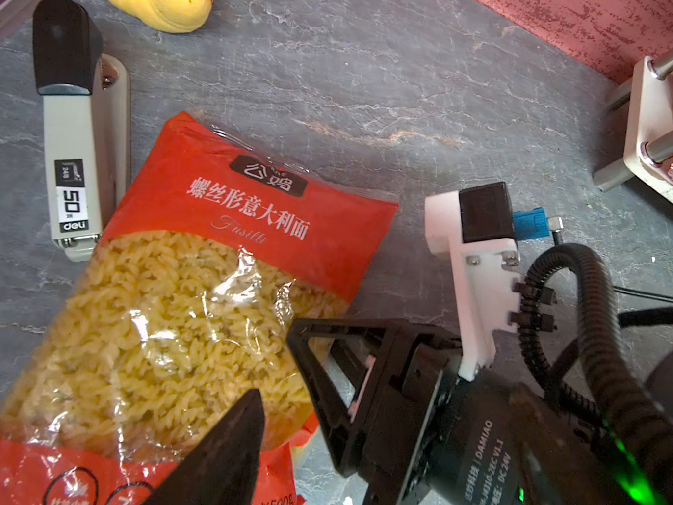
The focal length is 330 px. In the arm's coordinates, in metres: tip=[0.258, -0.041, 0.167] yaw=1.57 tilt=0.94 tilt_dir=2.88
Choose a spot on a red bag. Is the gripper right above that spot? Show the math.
Red bag: pixel (184, 310)
Going straight down, the gripper lands at: (326, 394)
Error right in the image ≈ -0.076 m
Error up in the image ≈ 0.039 m
Image right, in the arm's axes = (cos(yaw), sin(yaw)) = (cos(1.57), sin(1.57)) = (0.001, 1.000)
Image up, in the arm's axes = (-sin(yaw), cos(yaw)) = (-1.000, 0.001)
Move = error right × image right + error up × image up = -0.076 × (0.001, 1.000) + 0.039 × (-1.000, 0.001) = (-0.039, -0.076) m
New position = tip + move = (0.258, -0.041) + (-0.039, -0.076) = (0.219, -0.117) m
Distance to move = √((-0.039)² + (-0.076)²) = 0.085 m
Lined up (within 0.02 m)? 0.085 ≥ 0.02, so no
